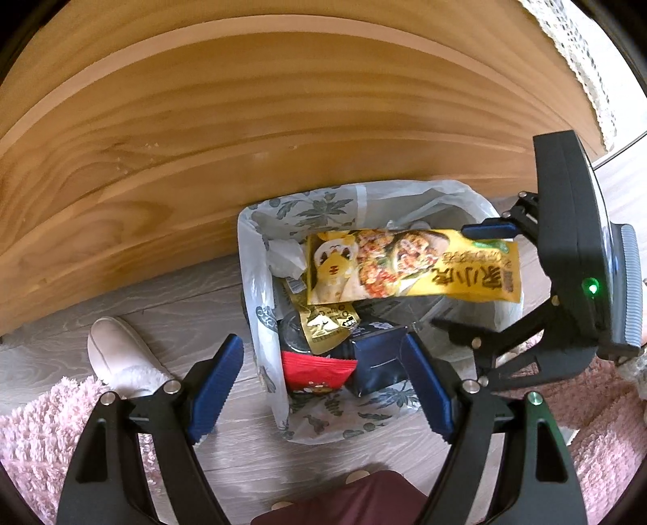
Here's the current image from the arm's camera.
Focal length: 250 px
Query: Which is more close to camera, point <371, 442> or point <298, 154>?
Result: Point <298, 154>.
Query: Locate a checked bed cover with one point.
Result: I don't see the checked bed cover anywhere in the frame.
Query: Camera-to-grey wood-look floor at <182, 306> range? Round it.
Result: It's 34 cm away.
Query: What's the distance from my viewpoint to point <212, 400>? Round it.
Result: Roughly 8 cm from the viewpoint.
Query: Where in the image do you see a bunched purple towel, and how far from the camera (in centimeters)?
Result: I'd need a view that shows the bunched purple towel, and this one doesn't.
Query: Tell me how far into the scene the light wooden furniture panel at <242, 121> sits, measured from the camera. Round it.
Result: Close to 11 cm.
